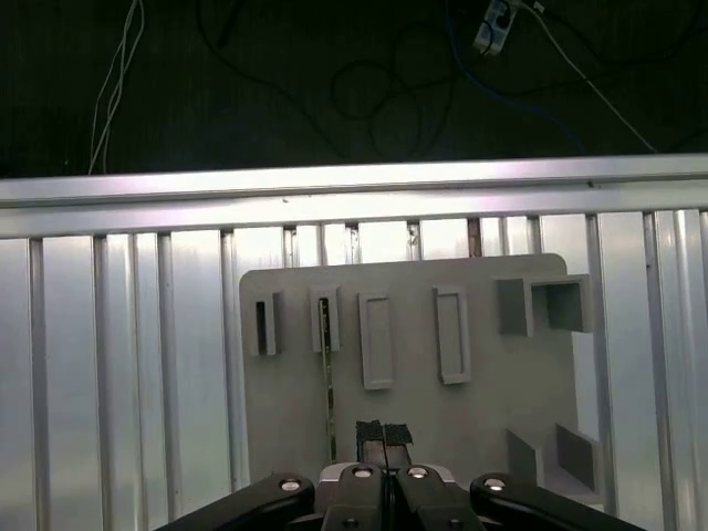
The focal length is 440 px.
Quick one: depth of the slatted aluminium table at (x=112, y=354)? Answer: Around 27.5 cm.
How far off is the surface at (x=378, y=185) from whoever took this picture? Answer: That's 28.5 cm.
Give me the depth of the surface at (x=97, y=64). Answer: Maybe 111.5 cm.
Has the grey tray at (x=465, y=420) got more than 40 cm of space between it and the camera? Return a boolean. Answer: false
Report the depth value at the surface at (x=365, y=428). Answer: 16.5 cm from the camera.
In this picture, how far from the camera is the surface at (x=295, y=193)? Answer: Maybe 28.5 cm.
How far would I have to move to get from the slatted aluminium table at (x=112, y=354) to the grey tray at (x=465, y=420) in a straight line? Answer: Just about 22.6 cm.
